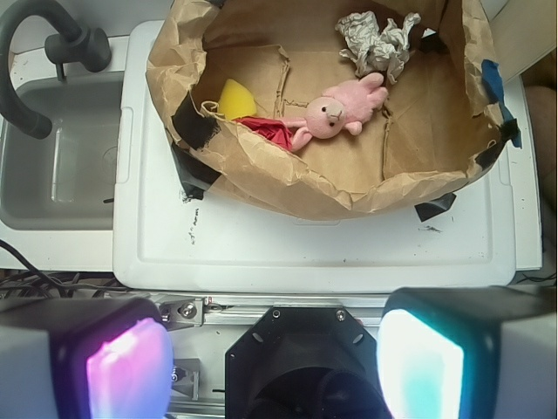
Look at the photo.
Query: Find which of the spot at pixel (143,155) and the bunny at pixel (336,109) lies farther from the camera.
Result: the spot at pixel (143,155)
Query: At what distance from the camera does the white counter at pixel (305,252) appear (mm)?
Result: approx. 278mm
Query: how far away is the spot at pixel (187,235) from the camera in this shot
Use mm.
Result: approx. 283mm
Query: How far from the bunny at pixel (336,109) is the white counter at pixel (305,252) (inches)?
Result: approx. 5.3in
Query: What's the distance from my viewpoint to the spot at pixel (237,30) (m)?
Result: approx. 0.293m
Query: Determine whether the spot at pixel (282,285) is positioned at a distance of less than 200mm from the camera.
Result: no
